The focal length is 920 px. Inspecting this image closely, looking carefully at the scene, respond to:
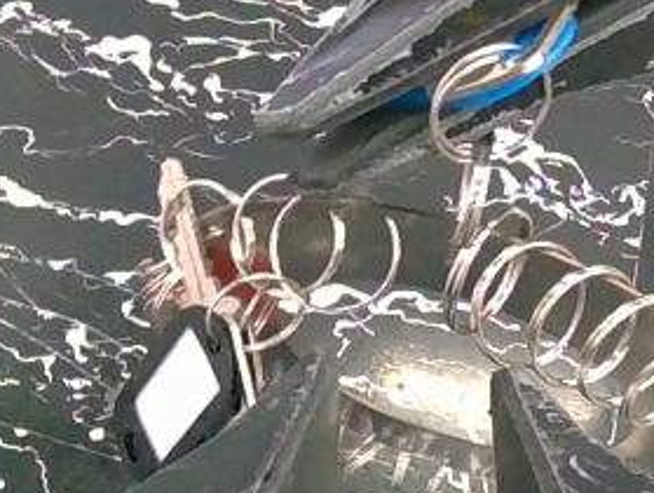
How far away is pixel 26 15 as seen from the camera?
2.020 feet

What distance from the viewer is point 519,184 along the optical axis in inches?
22.39

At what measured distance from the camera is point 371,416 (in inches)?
18.79

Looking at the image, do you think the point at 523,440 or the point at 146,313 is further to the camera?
the point at 146,313

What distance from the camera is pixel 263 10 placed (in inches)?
25.00

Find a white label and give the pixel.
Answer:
[184, 397]

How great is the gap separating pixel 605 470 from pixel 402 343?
410 mm

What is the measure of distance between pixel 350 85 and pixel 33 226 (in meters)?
0.425

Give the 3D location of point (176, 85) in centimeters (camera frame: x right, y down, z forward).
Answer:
(-9.3, -10.1, 59.2)

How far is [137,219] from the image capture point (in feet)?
1.757

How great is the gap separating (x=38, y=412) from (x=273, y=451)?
1.303ft

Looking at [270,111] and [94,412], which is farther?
[94,412]

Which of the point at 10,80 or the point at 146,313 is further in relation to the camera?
the point at 10,80

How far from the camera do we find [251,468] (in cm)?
9.6

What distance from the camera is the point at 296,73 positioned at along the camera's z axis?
14.9cm

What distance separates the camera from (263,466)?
97mm

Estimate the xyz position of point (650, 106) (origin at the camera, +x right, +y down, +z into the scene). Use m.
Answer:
(0.224, -0.097, 0.615)

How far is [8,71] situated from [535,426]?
54.3 cm
